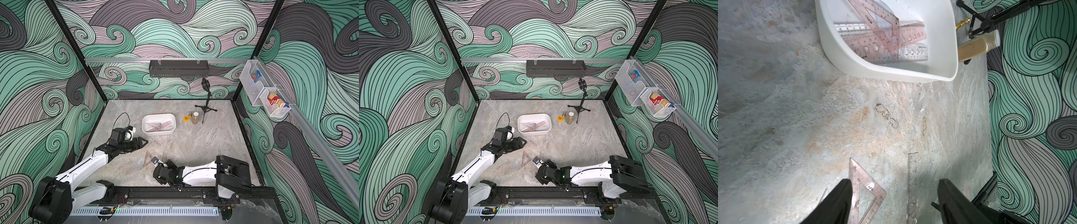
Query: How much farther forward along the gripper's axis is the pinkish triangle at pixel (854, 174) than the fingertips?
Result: 5.6 cm
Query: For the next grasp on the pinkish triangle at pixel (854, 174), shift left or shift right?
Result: Left
